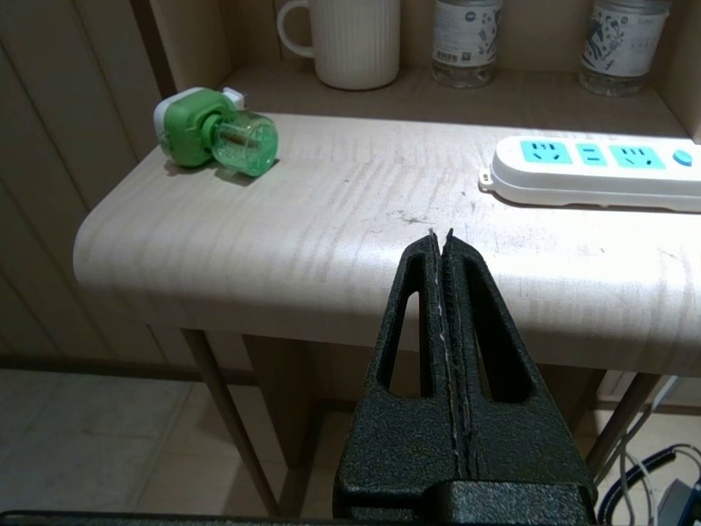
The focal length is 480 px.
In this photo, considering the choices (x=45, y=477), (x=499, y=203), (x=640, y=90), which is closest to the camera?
(x=499, y=203)

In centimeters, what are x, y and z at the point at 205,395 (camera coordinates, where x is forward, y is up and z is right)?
(106.5, -29.1, -31.3)

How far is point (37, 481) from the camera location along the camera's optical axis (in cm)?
94.3

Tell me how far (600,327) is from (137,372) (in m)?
1.08

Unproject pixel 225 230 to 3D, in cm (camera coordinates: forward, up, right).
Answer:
(34.1, 2.2, -8.5)

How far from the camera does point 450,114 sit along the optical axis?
18.10 inches

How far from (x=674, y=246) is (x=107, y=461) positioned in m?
1.03

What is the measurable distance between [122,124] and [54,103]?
9.4 cm

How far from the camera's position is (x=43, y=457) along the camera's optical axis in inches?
38.50

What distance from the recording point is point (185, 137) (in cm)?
37.8

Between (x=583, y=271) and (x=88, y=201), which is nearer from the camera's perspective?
(x=583, y=271)

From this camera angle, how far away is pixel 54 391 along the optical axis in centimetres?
110.4

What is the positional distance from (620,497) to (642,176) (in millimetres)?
859

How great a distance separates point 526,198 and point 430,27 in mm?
294

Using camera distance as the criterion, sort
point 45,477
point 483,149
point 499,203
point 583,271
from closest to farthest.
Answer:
point 583,271 < point 499,203 < point 483,149 < point 45,477

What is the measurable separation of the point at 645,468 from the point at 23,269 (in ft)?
4.33

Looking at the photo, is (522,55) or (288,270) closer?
(288,270)

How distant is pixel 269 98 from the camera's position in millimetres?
503

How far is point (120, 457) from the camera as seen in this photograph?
0.96m

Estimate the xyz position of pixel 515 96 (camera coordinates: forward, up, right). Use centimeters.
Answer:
(48.5, 17.6, 17.5)

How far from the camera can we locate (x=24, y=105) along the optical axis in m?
0.72

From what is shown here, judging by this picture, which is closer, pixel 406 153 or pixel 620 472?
pixel 406 153

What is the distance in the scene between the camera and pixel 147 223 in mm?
351
